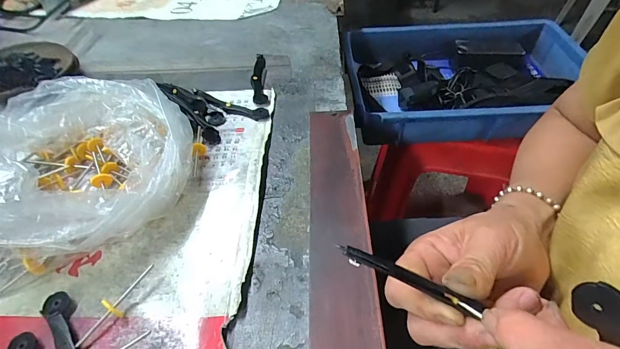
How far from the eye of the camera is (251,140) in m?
0.37

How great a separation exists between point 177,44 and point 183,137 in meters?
0.27

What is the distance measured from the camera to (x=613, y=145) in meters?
0.21

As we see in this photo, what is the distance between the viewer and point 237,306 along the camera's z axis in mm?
250

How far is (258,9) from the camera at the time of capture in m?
0.58

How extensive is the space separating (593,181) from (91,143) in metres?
0.42

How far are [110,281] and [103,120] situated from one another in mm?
162

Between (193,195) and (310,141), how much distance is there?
0.13 metres

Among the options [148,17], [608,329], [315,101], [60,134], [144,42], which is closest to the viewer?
[608,329]

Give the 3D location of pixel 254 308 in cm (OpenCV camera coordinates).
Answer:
(-4.0, 9.7, 25.6)

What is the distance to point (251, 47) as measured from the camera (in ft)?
1.66

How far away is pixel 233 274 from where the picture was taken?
269 mm

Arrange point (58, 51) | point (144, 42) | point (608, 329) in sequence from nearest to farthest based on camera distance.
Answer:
1. point (608, 329)
2. point (58, 51)
3. point (144, 42)

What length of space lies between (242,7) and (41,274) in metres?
0.50

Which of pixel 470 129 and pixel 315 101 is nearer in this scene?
pixel 315 101

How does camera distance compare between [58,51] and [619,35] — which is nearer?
[619,35]

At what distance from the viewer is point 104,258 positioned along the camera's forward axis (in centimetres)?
28.7

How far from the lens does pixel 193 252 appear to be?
28.6cm

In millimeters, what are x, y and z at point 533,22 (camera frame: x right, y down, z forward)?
(450, -306, 714)

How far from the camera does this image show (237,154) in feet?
1.17

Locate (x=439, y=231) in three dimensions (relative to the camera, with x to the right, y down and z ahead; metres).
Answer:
(0.087, 0.038, 0.239)

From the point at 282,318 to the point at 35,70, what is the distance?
1.469ft

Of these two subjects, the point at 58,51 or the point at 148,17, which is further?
the point at 148,17
